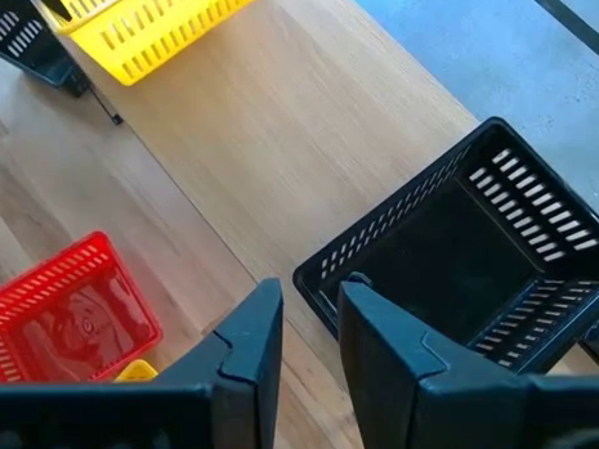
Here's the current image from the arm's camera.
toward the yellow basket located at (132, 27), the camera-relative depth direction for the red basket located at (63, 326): closer
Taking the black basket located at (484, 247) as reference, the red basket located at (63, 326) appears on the left side in the photo.
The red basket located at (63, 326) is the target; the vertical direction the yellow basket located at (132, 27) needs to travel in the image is down.
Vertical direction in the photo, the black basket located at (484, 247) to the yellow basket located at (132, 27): up.
